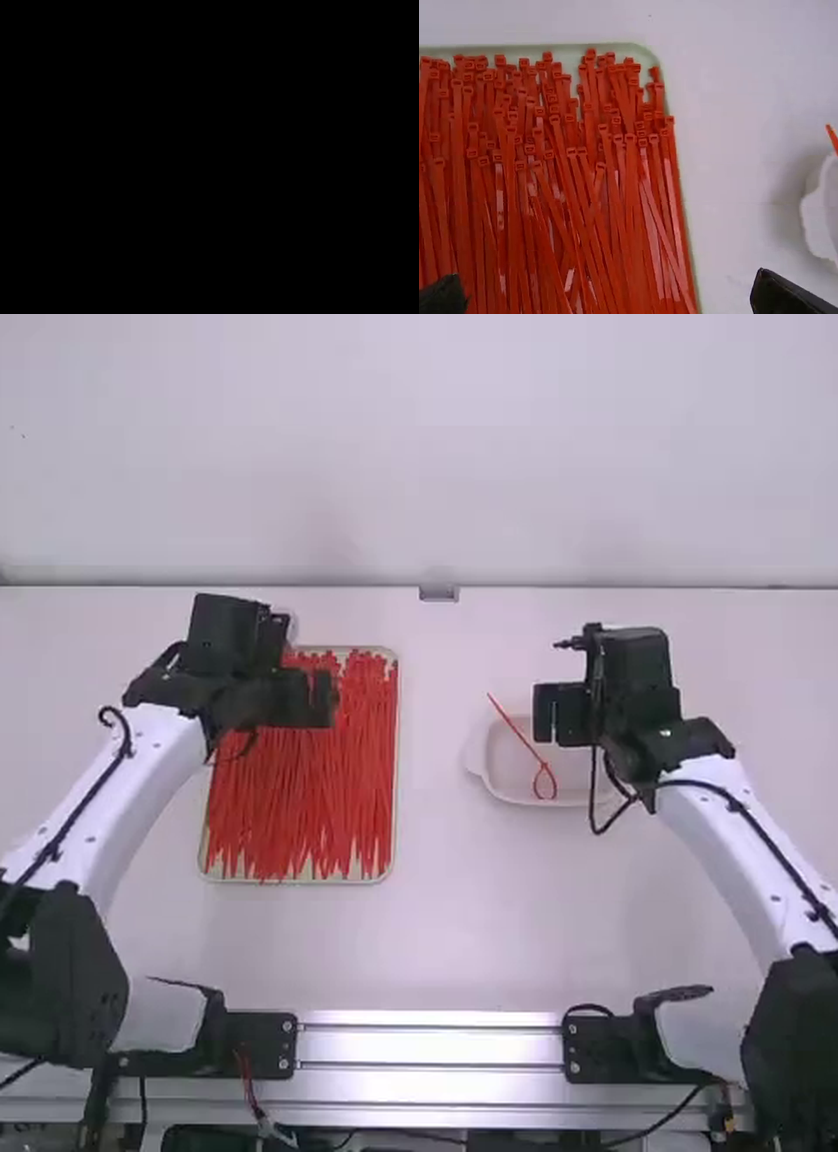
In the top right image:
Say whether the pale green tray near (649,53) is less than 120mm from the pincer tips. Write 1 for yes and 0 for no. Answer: 0
